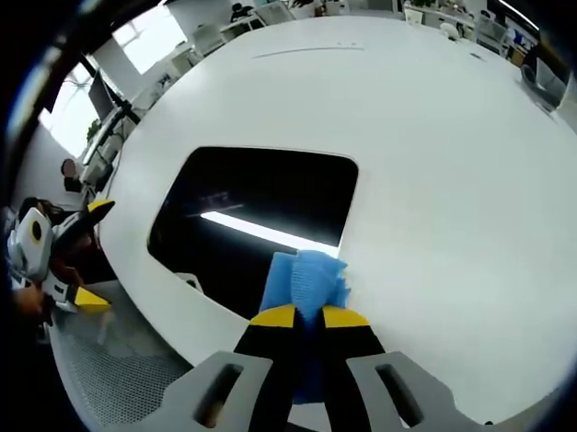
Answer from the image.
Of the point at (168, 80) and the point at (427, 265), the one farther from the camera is the point at (168, 80).
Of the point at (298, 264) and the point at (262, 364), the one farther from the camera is the point at (298, 264).
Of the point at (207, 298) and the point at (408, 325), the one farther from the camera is the point at (207, 298).
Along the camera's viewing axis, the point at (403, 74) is 21 centimetres out.
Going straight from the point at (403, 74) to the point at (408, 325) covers 35 centimetres.
